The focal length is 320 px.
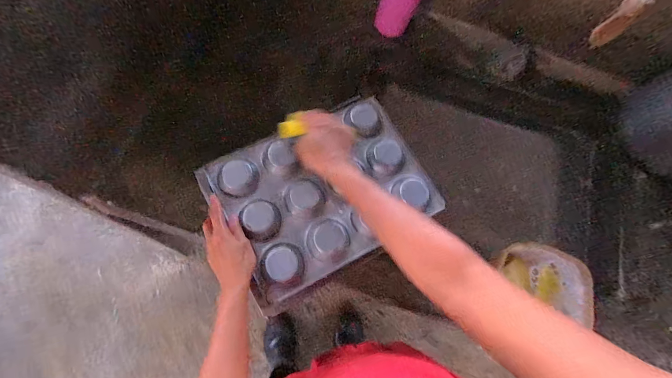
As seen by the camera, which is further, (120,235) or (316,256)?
(120,235)

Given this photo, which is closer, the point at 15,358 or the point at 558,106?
the point at 558,106

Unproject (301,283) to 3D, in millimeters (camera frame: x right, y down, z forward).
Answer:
(-52, 139, 472)

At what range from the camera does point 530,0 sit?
2.442 ft

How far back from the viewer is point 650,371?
207mm

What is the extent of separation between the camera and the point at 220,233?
0.457 metres

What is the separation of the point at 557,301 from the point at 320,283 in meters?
0.823

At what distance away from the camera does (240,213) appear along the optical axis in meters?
0.490

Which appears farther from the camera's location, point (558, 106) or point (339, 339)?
point (339, 339)

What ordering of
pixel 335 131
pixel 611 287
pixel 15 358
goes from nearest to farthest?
1. pixel 335 131
2. pixel 611 287
3. pixel 15 358

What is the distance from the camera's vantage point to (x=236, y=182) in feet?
1.664

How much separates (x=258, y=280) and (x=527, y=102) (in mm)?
807

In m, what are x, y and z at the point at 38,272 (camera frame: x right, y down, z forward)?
(-1.145, 0.322, 1.211)

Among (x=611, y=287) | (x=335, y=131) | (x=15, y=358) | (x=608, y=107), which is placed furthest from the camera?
(x=15, y=358)

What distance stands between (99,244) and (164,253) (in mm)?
251

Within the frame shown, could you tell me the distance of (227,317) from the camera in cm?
40.3

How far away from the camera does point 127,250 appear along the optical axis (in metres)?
1.224

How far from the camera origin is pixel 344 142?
470 mm

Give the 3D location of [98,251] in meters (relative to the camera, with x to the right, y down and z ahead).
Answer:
(-0.917, 0.242, 1.219)

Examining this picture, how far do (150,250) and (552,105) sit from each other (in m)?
1.398

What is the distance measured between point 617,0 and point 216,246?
654mm

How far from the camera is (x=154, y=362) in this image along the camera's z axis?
3.761ft

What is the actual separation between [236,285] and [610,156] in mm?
875
